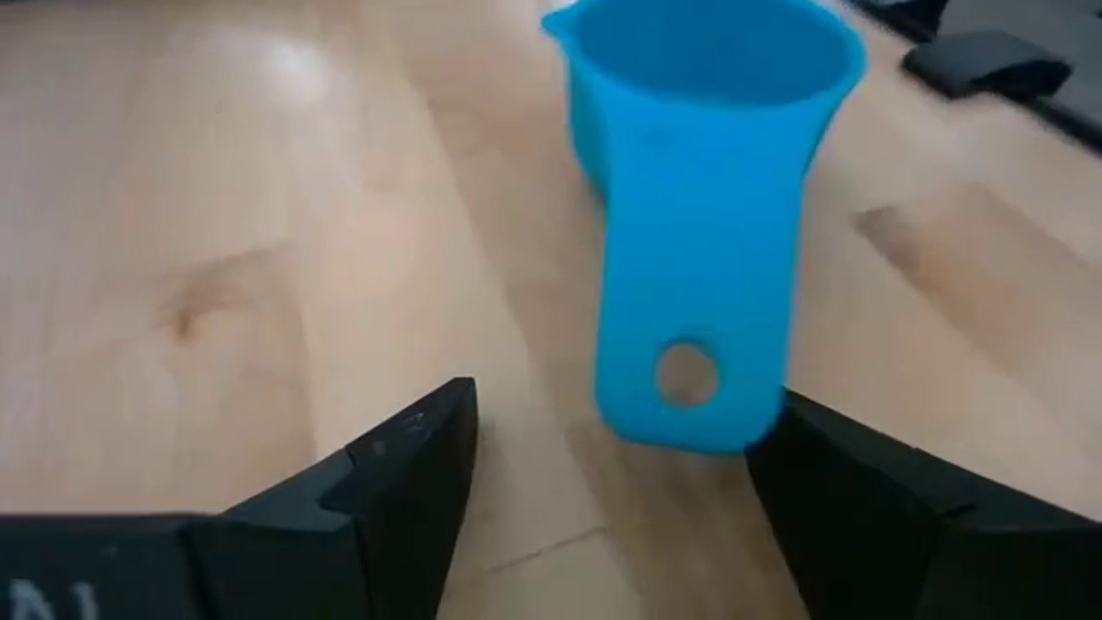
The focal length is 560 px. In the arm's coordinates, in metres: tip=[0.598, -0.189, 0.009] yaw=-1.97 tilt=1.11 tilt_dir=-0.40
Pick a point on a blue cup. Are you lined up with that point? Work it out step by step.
Blue cup: pixel (713, 80)
Going straight down, the gripper lands at: (607, 413)
Error right in the picture ≈ 0.034 m
Error up in the picture ≈ 0.094 m
Picture right, in the arm's axes = (cos(yaw), sin(yaw)) = (cos(-1.97), sin(-1.97)) = (-0.389, -0.921)
Picture up, in the arm's axes = (-sin(yaw), cos(yaw)) = (0.921, -0.389)
Move = error right × picture right + error up × picture up = 0.034 × (-0.389, -0.921) + 0.094 × (0.921, -0.389) = (0.073, -0.068) m
Target = tip + move = (0.598, -0.189) + (0.073, -0.068) = (0.671, -0.257) m
Distance to move = √(0.073² + (-0.068)²) = 0.100 m
Lined up (within 0.02 m)? 0.100 ≥ 0.02, so no
